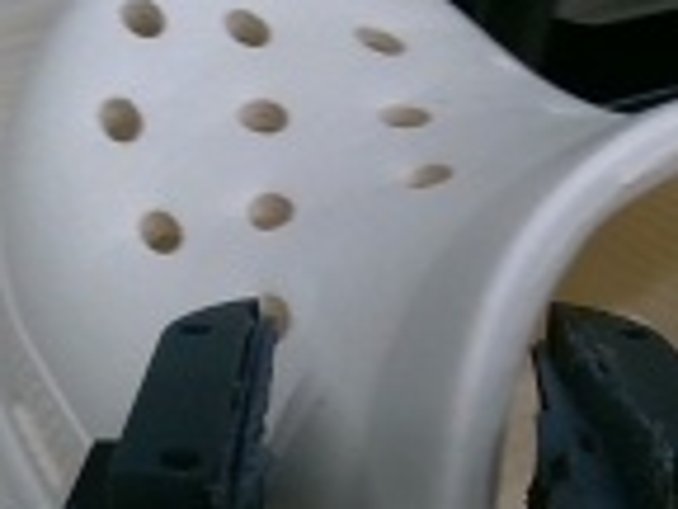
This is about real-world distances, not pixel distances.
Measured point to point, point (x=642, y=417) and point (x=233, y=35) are 10.9 centimetres apart.
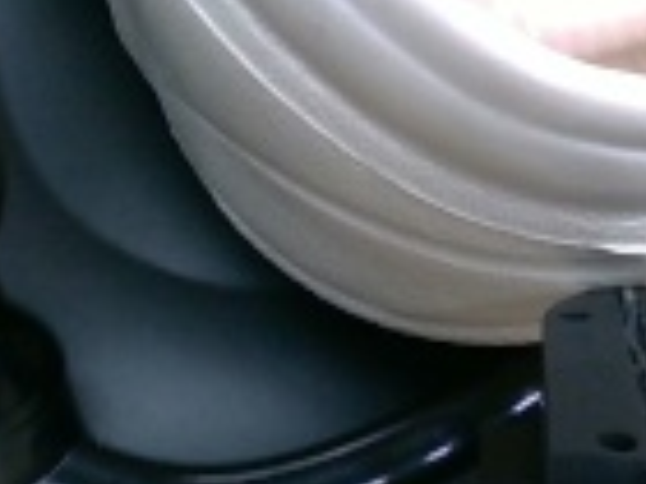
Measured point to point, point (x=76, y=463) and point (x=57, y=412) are 0.7 centimetres apart.
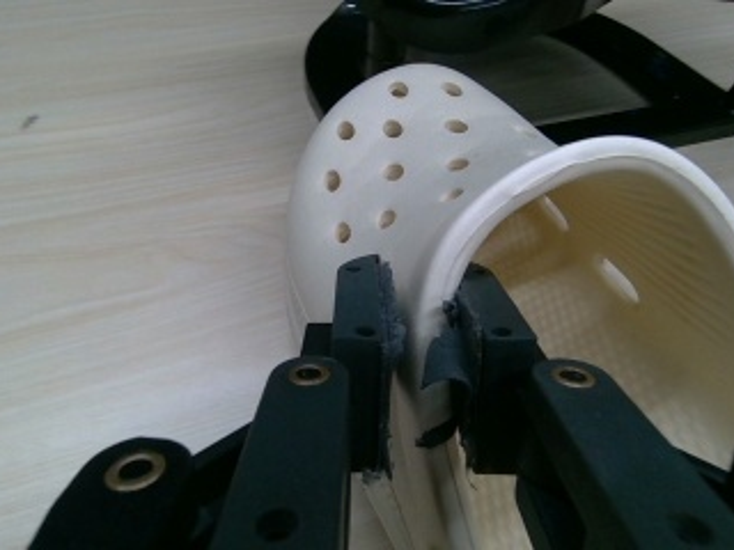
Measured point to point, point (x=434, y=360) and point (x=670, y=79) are 35.9 centimetres apart.
